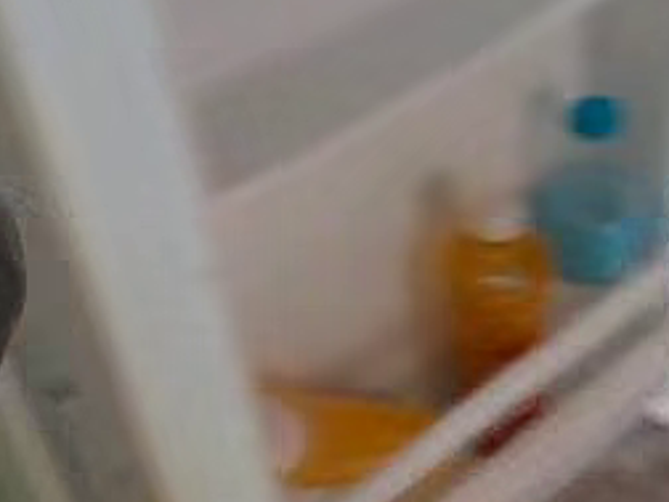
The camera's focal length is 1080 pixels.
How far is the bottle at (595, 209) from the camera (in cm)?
66.1
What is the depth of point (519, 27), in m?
0.50
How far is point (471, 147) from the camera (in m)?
0.59
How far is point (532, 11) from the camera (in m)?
0.51
